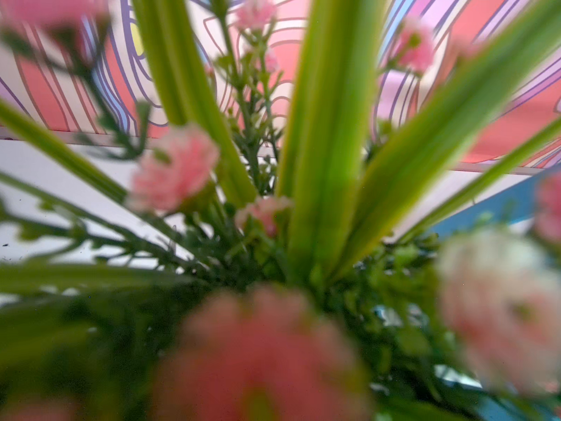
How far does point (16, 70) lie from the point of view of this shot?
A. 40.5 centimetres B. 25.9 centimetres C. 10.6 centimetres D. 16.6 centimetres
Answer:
B. 25.9 centimetres
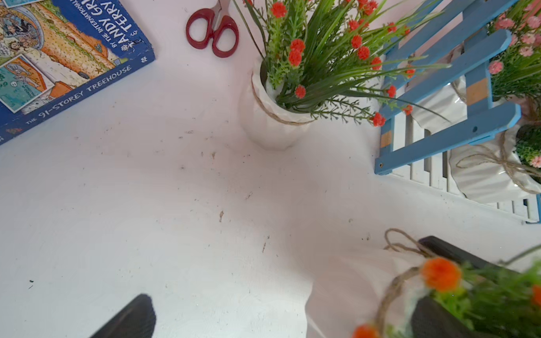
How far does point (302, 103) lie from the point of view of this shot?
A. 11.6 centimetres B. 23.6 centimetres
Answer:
B. 23.6 centimetres
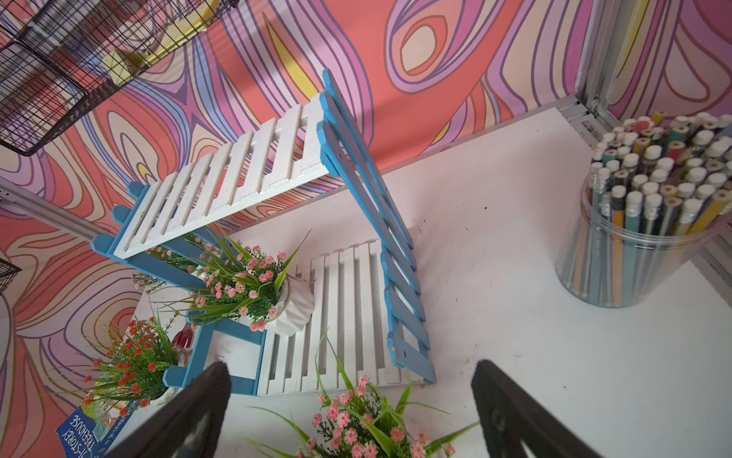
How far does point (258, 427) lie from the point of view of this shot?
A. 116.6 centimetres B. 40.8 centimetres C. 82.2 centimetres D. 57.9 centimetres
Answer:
B. 40.8 centimetres
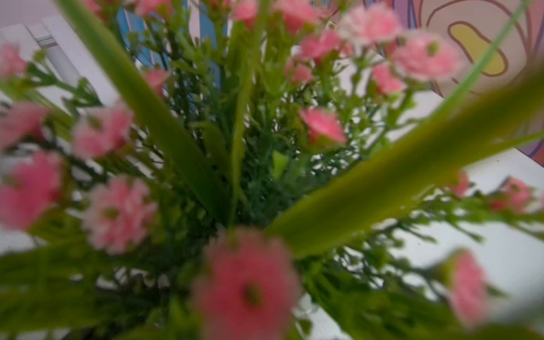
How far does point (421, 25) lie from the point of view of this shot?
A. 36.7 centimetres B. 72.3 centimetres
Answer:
A. 36.7 centimetres
